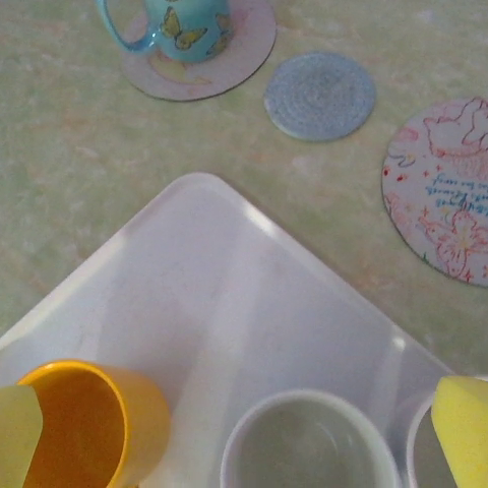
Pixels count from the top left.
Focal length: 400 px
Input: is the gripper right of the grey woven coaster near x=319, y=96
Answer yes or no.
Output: no
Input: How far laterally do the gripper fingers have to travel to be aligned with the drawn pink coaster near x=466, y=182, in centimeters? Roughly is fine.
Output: 20 centimeters to the right.
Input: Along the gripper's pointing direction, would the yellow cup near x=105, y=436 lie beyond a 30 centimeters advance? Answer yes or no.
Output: no
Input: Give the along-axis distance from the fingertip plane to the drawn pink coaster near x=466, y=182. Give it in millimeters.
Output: 259 millimeters in the pointing direction.
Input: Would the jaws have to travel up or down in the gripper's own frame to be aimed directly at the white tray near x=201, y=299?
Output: In the gripper frame, the vertical direction toward the white tray near x=201, y=299 is down.
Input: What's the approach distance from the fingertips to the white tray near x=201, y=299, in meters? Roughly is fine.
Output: 0.21 meters in the pointing direction.
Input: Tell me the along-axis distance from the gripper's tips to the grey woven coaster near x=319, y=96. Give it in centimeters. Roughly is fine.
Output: 34 centimeters in the pointing direction.
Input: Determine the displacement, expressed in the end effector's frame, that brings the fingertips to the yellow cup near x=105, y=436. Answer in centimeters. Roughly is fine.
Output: Shift 9 centimeters to the left, 18 centimeters down and 14 centimeters forward.
